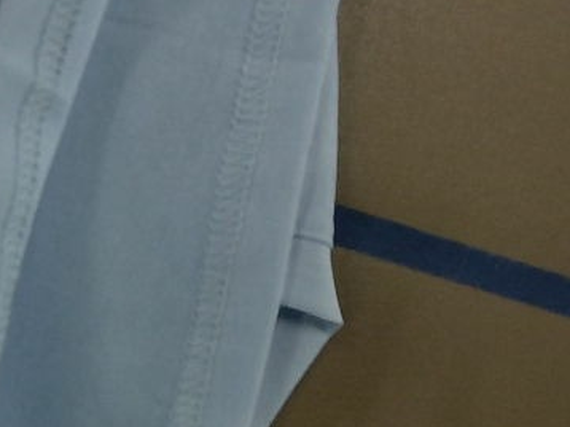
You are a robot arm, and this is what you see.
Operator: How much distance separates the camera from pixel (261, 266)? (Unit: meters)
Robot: approx. 0.173 meters
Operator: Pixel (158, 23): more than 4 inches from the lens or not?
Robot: yes
